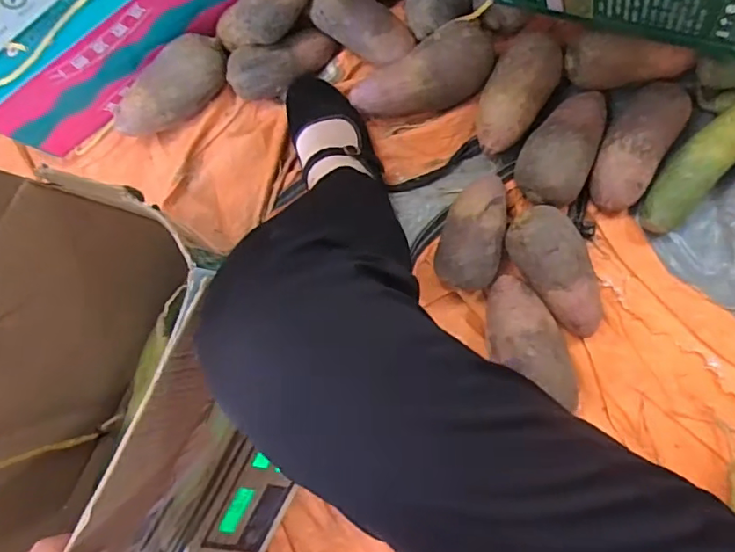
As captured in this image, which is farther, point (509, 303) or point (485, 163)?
point (485, 163)

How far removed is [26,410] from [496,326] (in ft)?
1.525

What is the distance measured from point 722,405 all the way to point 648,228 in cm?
20.9

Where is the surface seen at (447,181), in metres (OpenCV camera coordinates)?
(0.099, -0.117, 0.678)

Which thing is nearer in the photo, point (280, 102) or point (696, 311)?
point (696, 311)

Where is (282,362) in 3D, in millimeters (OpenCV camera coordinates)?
(-44, 45, 286)

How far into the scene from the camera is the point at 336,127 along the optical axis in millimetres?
646

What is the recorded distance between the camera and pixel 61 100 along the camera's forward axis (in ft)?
2.249

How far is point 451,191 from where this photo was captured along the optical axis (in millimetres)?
673

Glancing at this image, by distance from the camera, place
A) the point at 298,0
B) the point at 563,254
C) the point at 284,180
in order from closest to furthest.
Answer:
1. the point at 563,254
2. the point at 298,0
3. the point at 284,180

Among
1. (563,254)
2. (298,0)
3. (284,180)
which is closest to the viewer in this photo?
(563,254)

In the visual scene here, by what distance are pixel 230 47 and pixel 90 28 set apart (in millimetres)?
160

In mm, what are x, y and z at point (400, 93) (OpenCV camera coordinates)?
(38, -211, 634)

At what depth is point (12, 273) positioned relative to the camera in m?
0.377

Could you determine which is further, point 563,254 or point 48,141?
point 48,141

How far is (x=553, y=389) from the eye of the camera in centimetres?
56.2

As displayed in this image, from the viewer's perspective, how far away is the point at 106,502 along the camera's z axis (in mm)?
331

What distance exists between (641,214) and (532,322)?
7.54 inches

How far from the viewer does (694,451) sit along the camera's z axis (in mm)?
598

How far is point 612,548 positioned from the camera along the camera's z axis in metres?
0.286

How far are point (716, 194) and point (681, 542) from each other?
46.7 cm

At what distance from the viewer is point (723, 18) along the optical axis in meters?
0.476

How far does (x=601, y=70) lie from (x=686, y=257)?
0.757 ft
